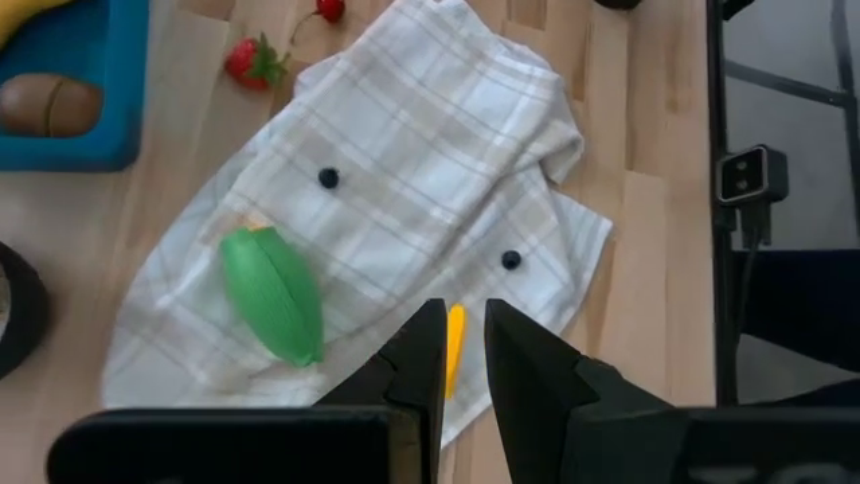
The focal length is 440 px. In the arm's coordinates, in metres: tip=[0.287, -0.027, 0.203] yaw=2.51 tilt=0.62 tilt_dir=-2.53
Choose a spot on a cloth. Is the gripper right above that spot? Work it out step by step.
Cloth: at (432, 112)
Going straight down, the gripper lands at: (380, 340)
Error right in the image ≈ 0.034 m
Error up in the image ≈ 0.175 m
Image right, in the arm's axes = (cos(yaw), sin(yaw)) = (cos(2.51), sin(2.51)) = (-0.807, 0.590)
Image up, in the arm's axes = (-sin(yaw), cos(yaw)) = (-0.590, -0.807)
Move = error right · image right + error up · image up = 0.034 · (-0.807, 0.590) + 0.175 · (-0.590, -0.807) = (-0.131, -0.121) m
New position = tip + move = (0.287, -0.027) + (-0.131, -0.121) = (0.156, -0.148) m
Length of the move = √((-0.131)² + (-0.121)²) = 0.178 m
Lined up (within 0.02 m)? 0.178 ≥ 0.02, so no
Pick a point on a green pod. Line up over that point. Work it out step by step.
Green pod: at (273, 291)
Going straight down, the gripper lands at: (380, 340)
Error right in the image ≈ -0.068 m
Error up in the image ≈ 0.026 m
Image right, in the arm's axes = (cos(yaw), sin(yaw)) = (cos(2.51), sin(2.51)) = (-0.807, 0.590)
Image up, in the arm's axes = (-sin(yaw), cos(yaw)) = (-0.590, -0.807)
Move = error right · image right + error up · image up = -0.068 · (-0.807, 0.590) + 0.026 · (-0.590, -0.807) = (0.040, -0.061) m
New position = tip + move = (0.287, -0.027) + (0.040, -0.061) = (0.327, -0.088) m
Length of the move = √(0.040² + (-0.061)²) = 0.073 m
Lined up already (within 0.02 m)? 0.073 ≥ 0.02, so no
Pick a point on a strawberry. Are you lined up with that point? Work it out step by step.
Strawberry: at (255, 67)
Going straight down, the gripper lands at: (380, 340)
Error right in the image ≈ -0.098 m
Error up in the image ≈ 0.191 m
Image right, in the arm's axes = (cos(yaw), sin(yaw)) = (cos(2.51), sin(2.51)) = (-0.807, 0.590)
Image up, in the arm's axes = (-sin(yaw), cos(yaw)) = (-0.590, -0.807)
Move = error right · image right + error up · image up = -0.098 · (-0.807, 0.590) + 0.191 · (-0.590, -0.807) = (-0.034, -0.212) m
New position = tip + move = (0.287, -0.027) + (-0.034, -0.212) = (0.253, -0.239) m
Length of the move = √((-0.034)² + (-0.212)²) = 0.215 m
Lined up (within 0.02 m)? 0.215 ≥ 0.02, so no
